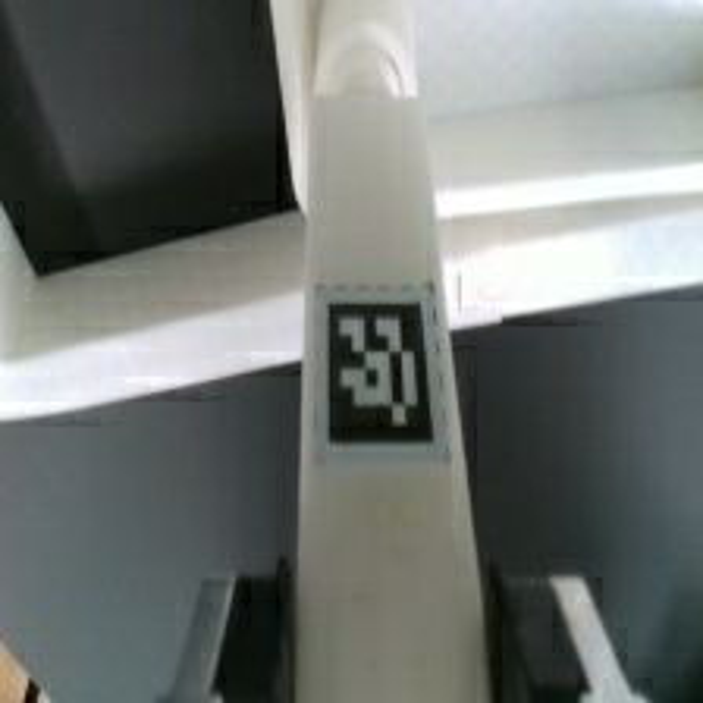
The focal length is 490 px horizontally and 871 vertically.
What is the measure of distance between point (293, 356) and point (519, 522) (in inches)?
6.62

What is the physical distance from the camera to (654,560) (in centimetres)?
31.2

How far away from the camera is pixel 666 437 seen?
0.263 meters

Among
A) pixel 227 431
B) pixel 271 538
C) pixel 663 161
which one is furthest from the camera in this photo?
pixel 271 538

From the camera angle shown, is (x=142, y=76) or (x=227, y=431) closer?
(x=142, y=76)

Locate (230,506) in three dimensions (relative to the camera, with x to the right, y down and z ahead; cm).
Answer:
(-7.6, 5.4, 29.8)

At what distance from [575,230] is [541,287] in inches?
0.65

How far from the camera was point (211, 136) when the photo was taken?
19.3cm

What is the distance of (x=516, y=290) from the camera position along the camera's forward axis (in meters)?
0.185

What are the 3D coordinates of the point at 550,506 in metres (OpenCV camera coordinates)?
(0.114, 0.053, 0.291)

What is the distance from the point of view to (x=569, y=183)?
0.560ft

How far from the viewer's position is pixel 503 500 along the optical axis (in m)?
0.289

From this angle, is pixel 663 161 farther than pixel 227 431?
No

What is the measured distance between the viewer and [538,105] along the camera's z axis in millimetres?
184

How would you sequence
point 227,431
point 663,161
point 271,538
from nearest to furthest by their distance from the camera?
point 663,161 → point 227,431 → point 271,538

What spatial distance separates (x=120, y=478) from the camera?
0.288m

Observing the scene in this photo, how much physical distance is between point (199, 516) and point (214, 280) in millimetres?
132

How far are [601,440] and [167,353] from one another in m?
0.218

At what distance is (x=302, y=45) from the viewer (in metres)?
0.151

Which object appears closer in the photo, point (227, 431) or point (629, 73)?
point (629, 73)

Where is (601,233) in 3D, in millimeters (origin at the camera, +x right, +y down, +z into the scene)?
(85, -22, 174)

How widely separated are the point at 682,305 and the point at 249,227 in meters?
0.193

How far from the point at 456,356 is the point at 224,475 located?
0.452 feet
